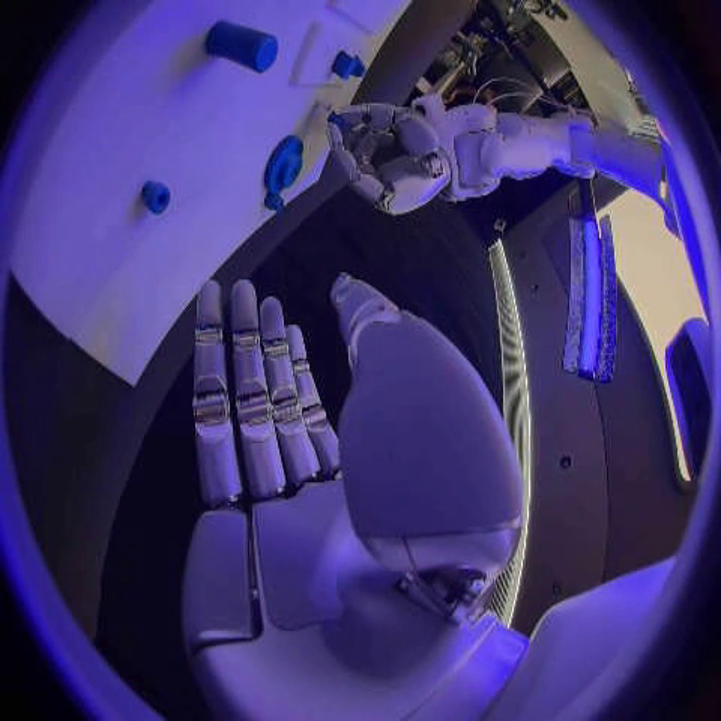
- measured depth of the spot at pixel x=307, y=156 (mm): 231
- measured depth of the spot at pixel x=190, y=301 (mm): 173
- measured depth of the spot at pixel x=266, y=146 (mm): 143
